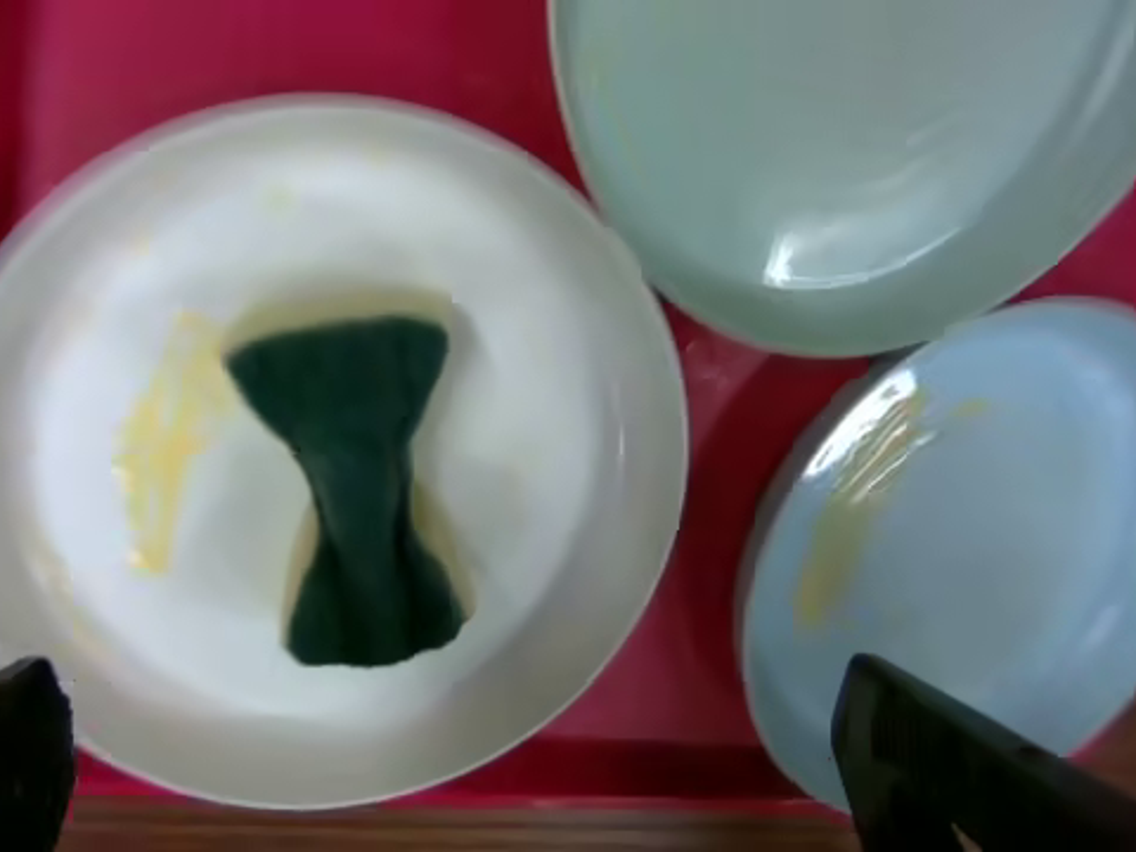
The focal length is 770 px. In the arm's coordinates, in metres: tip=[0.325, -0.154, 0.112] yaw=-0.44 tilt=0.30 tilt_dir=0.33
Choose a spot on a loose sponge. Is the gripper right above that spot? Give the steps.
Loose sponge: pixel (351, 483)
Where the gripper would land: (366, 477)
Offset right in the picture ≈ -0.004 m
Offset up in the picture ≈ -0.002 m
Picture right, in the arm's axes = (cos(yaw), sin(yaw)) = (cos(-0.44), sin(-0.44)) = (0.905, -0.426)
Picture up, in the arm's axes = (-sin(yaw), cos(yaw)) = (0.426, 0.905)
Move = offset right · picture right + offset up · picture up = -0.004 · (0.905, -0.426) + (-0.002) · (0.426, 0.905) = (-0.004, 0.000) m
Target = tip + move = (0.325, -0.154) + (-0.004, 0.000) = (0.321, -0.154) m
Length of the move = √((-0.004)² + 0.000²) = 0.004 m
Lined up (within 0.02 m)? 0.004 < 0.02, so yes
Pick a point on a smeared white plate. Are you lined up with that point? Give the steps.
Smeared white plate: pixel (76, 356)
Where the gripper would land: (366, 477)
Offset right in the picture ≈ -0.068 m
Offset up in the picture ≈ 0.027 m
Picture right, in the arm's axes = (cos(yaw), sin(yaw)) = (cos(-0.44), sin(-0.44)) = (0.905, -0.426)
Picture up, in the arm's axes = (-sin(yaw), cos(yaw)) = (0.426, 0.905)
Move = offset right · picture right + offset up · picture up = -0.068 · (0.905, -0.426) + 0.027 · (0.426, 0.905) = (-0.050, 0.053) m
Target = tip + move = (0.325, -0.154) + (-0.050, 0.053) = (0.275, -0.101) m
Length of the move = √((-0.050)² + 0.053²) = 0.073 m
Lined up (within 0.02 m)? 0.073 ≥ 0.02, so no
